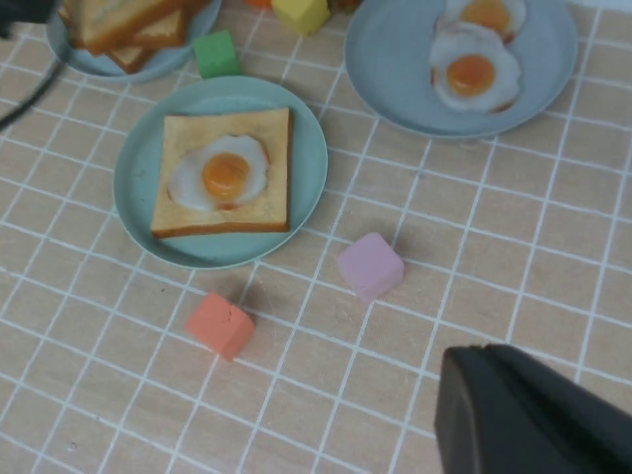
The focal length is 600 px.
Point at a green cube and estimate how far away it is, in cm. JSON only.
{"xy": [218, 63], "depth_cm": 53.7}
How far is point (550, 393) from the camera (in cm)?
9.2
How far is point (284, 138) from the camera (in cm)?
50.3
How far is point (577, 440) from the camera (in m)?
0.084
